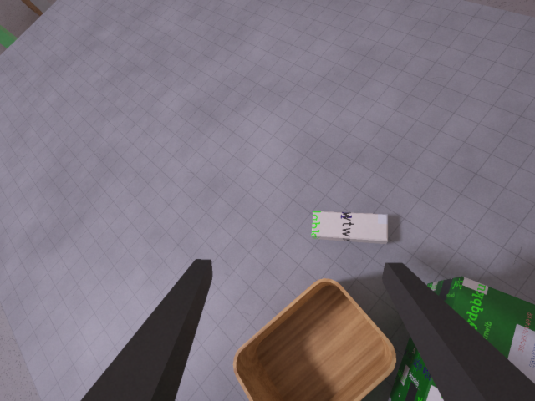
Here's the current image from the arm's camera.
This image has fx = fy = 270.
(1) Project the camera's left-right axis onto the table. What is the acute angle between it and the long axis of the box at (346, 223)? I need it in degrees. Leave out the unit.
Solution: 8
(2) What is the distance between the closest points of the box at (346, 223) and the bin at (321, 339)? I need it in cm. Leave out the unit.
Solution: 3.1
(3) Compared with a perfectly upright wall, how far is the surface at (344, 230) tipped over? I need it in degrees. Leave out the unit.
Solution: 90
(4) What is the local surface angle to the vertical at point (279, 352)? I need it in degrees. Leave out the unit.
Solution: 90
